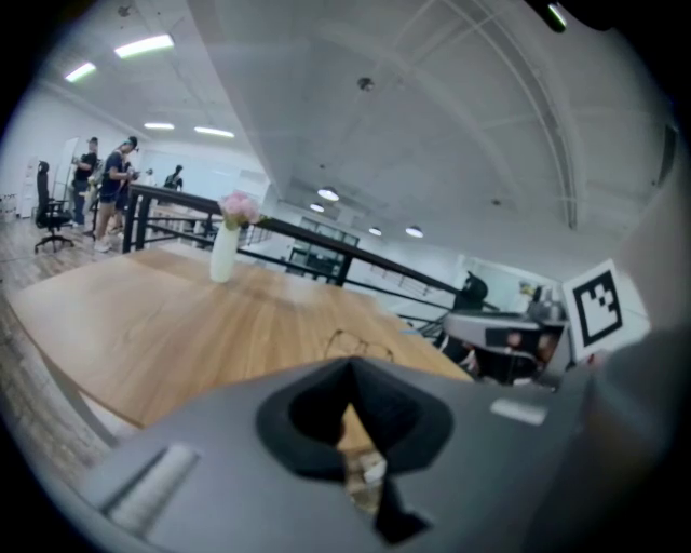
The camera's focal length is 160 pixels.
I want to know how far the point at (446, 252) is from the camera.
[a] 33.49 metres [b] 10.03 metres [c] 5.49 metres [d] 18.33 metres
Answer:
[c]
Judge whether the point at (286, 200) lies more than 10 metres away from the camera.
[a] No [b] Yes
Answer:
[a]
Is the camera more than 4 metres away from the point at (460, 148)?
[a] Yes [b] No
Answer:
[b]
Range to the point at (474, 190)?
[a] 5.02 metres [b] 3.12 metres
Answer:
[b]
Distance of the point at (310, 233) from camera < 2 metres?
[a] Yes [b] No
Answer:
[a]
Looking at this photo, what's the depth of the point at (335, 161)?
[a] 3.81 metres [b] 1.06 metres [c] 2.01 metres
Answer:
[a]
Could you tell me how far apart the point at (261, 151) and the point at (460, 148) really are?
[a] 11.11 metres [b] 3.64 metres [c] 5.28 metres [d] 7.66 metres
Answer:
[b]
